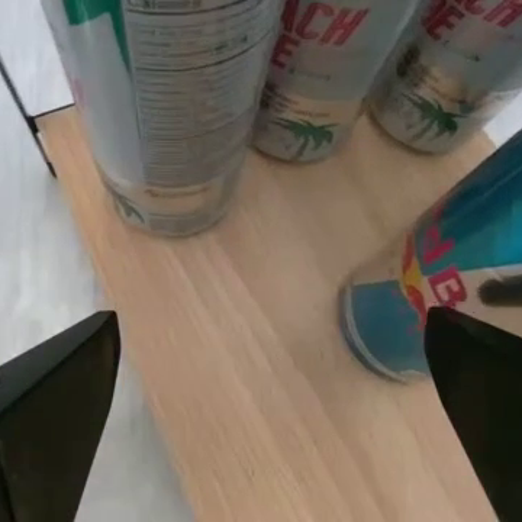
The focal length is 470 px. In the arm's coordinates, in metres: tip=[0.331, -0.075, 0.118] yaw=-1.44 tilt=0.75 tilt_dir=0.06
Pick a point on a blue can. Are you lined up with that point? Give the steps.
Blue can: at (519, 238)
Going straight down, the gripper lands at: (238, 385)
Error right in the image: about 0.052 m
Error up in the image: about 0.018 m
Image right, in the arm's axes = (cos(yaw), sin(yaw)) = (cos(-1.44), sin(-1.44)) = (0.130, -0.991)
Image up, in the arm's axes = (-sin(yaw), cos(yaw)) = (0.991, 0.130)
Move = error right * image right + error up * image up = 0.052 * (0.130, -0.991) + 0.018 * (0.991, 0.130) = (0.025, -0.049) m
Target = tip + move = (0.331, -0.075) + (0.025, -0.049) = (0.356, -0.124) m
Length of the move = sqrt(0.025^2 + (-0.049)^2) = 0.055 m
Lined up (within 0.02 m)? 0.055 >= 0.02, so no
